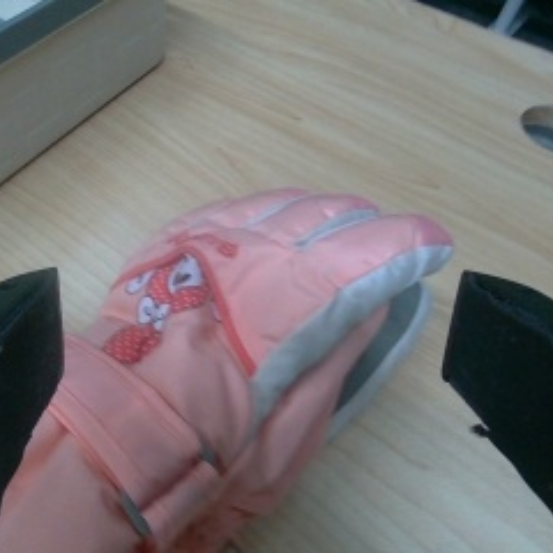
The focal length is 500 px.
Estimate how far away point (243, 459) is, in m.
0.14
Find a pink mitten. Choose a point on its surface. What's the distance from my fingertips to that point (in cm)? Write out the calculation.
Where the fingertips would meet: at (243, 305), depth ≈ 11.2 cm
Pink mitten: at (247, 312), depth ≈ 15.5 cm
Forward = object depth − fingertip depth = 15.5 − 11.2 = 4.3 cm
Right of the fingertips ≈ 0.5 cm
Down from the fingertips ≈ 0.5 cm
Distance = √(forward² + right² + down²) = √(4.3² + 0.5² + 0.5²) = 4.4 cm
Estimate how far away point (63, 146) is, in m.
0.32
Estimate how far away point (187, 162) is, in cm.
31.1
